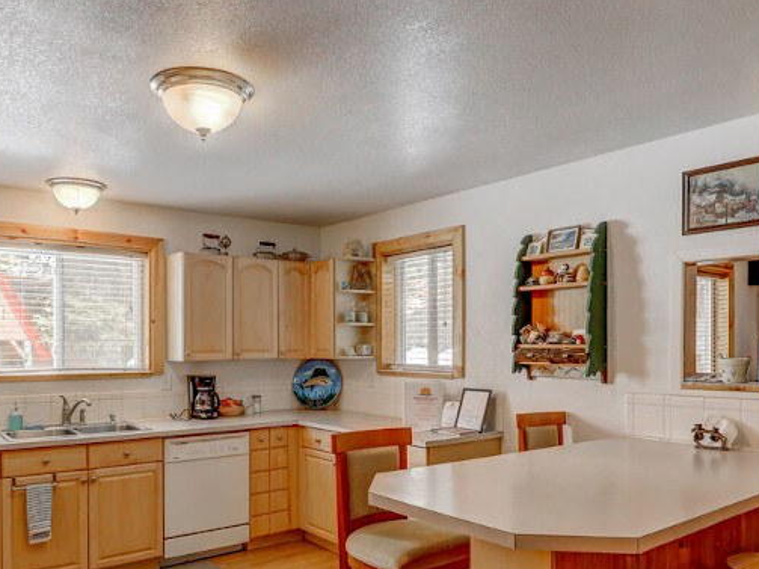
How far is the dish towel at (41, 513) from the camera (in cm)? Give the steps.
Edges: (39, 482), (39, 543)
Actual span ≈ 35.0 cm
Apparent span = 543 − 482 = 61 px
Focal length ≈ 650 px
Distance = focal length × actual span / apparent span = 650 × 35.0 / 61 = 373.0 cm
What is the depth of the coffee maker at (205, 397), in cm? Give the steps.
Edges: (203, 375), (203, 419)
Actual span ≈ 33.3 cm
Apparent span = 419 − 375 = 44 px
Distance = focal length × actual span / apparent span = 650 × 33.3 / 44 = 491.9 cm
